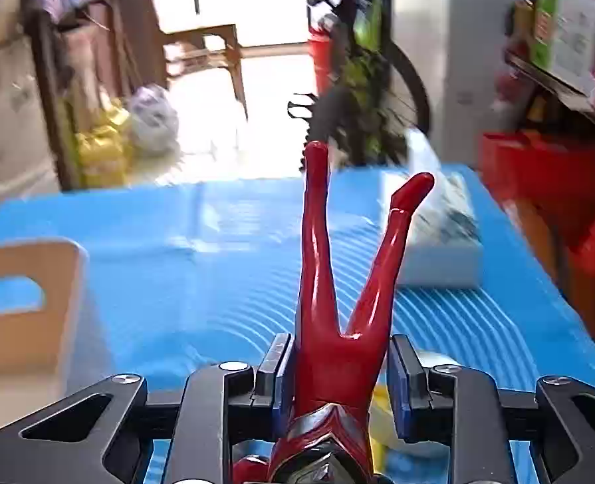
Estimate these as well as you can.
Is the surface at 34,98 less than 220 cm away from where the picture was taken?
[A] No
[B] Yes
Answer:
[B]
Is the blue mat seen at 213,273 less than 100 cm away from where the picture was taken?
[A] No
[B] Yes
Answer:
[B]
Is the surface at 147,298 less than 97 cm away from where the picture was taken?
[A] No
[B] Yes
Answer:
[B]
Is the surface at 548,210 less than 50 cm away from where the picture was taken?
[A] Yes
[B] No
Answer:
[B]
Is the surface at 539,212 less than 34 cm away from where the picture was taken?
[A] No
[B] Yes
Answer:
[A]
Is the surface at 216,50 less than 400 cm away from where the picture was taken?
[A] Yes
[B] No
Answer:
[A]
